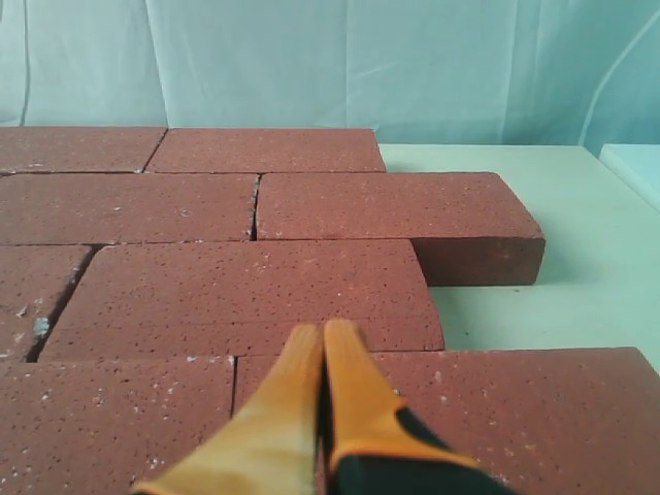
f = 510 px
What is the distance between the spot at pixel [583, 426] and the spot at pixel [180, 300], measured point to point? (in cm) 23.9 centimeters
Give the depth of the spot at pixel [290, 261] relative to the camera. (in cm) 36.9 centimeters
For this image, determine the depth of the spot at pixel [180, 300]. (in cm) 33.1 centimeters
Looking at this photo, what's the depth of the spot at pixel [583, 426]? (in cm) 25.0 centimeters
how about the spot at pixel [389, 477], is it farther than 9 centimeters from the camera no
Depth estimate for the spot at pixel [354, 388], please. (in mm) 86 millimeters
